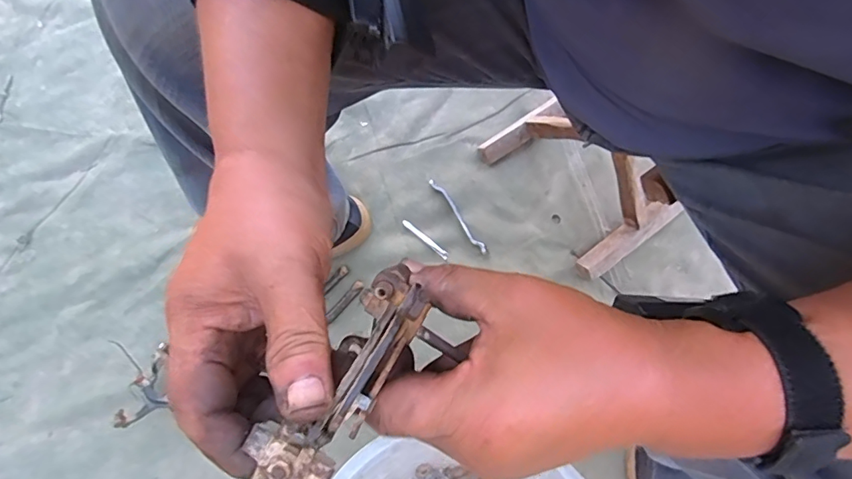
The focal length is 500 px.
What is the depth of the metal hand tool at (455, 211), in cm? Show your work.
Opposite edges: (431, 179), (485, 254)
Actual size across the line of sight ≈ 14.0 cm
Size in pixels = √((485 − 431)² + (254 − 179)²) = 92 px
Distance = focal length × actual size ÷ size in pixels = 500 × 14.0 ÷ 92 = 76.1 cm
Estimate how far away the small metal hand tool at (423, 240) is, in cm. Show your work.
Opposite edges: (403, 220), (448, 259)
Actual size across the line of sight ≈ 8.8 cm
Size in pixels = √((448 − 403)² + (259 − 220)²) = 60 px
Distance = focal length × actual size ÷ size in pixels = 500 × 8.8 ÷ 60 = 73.3 cm
